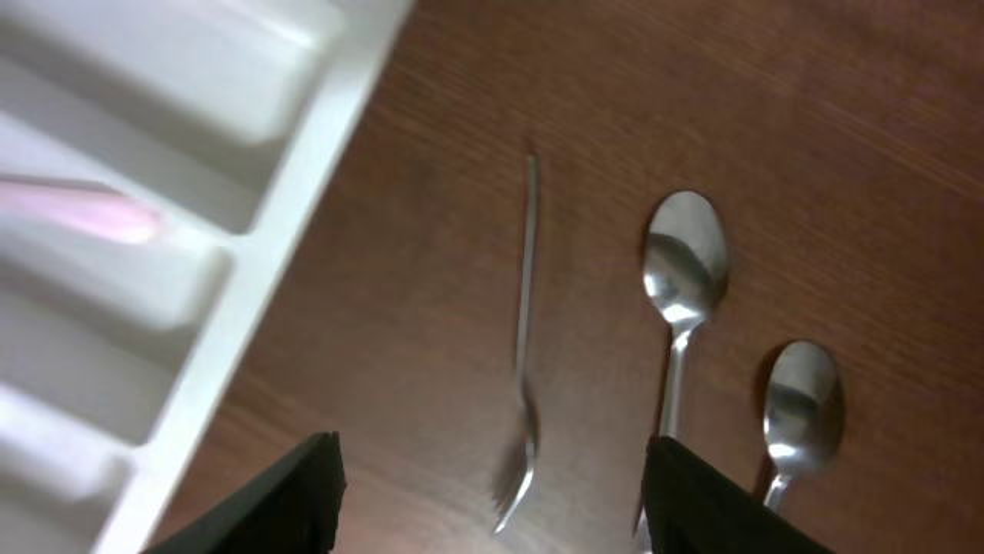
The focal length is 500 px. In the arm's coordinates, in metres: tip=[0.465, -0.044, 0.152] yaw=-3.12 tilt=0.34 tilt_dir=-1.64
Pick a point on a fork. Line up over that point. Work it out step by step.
Fork: at (514, 482)
Going straight down, the gripper lands at: (478, 315)
Offset right in the picture ≈ 0.020 m
Offset up in the picture ≈ -0.090 m
Picture right, in the arm's axes = (cos(yaw), sin(yaw)) = (cos(-3.12), sin(-3.12)) = (-1.000, -0.022)
Picture up, in the arm's axes = (-sin(yaw), cos(yaw)) = (0.022, -1.000)
Move = offset right × picture right + offset up × picture up = 0.020 × (-1.000, -0.022) + (-0.090) × (0.022, -1.000) = (-0.022, 0.090) m
Target = tip + move = (0.465, -0.044) + (-0.022, 0.090) = (0.443, 0.046) m
Length of the move = √((-0.022)² + 0.090²) = 0.093 m
Lined up already (within 0.02 m)? 0.093 ≥ 0.02, so no
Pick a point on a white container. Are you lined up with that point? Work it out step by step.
White container: at (182, 102)
Going straight down, the gripper lands at: (478, 315)
Offset right in the picture ≈ -0.146 m
Offset up in the picture ≈ 0.105 m
Picture right, in the arm's axes = (cos(yaw), sin(yaw)) = (cos(-3.12), sin(-3.12)) = (-1.000, -0.022)
Picture up, in the arm's axes = (-sin(yaw), cos(yaw)) = (0.022, -1.000)
Move = offset right × picture right + offset up × picture up = -0.146 × (-1.000, -0.022) + 0.105 × (0.022, -1.000) = (0.148, -0.102) m
Target = tip + move = (0.465, -0.044) + (0.148, -0.102) = (0.613, -0.146) m
Length of the move = √(0.148² + (-0.102)²) = 0.180 m
Lined up (within 0.02 m)? 0.180 ≥ 0.02, so no
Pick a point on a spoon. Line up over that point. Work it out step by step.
Spoon: at (804, 394)
Going straight down, the gripper lands at: (478, 315)
Offset right in the picture ≈ 0.171 m
Offset up in the picture ≈ -0.041 m
Picture right, in the arm's axes = (cos(yaw), sin(yaw)) = (cos(-3.12), sin(-3.12)) = (-1.000, -0.022)
Picture up, in the arm's axes = (-sin(yaw), cos(yaw)) = (0.022, -1.000)
Move = offset right × picture right + offset up × picture up = 0.171 × (-1.000, -0.022) + (-0.041) × (0.022, -1.000) = (-0.172, 0.037) m
Target = tip + move = (0.465, -0.044) + (-0.172, 0.037) = (0.293, -0.007) m
Length of the move = √((-0.172)² + 0.037²) = 0.176 m
Lined up already (within 0.02 m)? 0.176 ≥ 0.02, so no
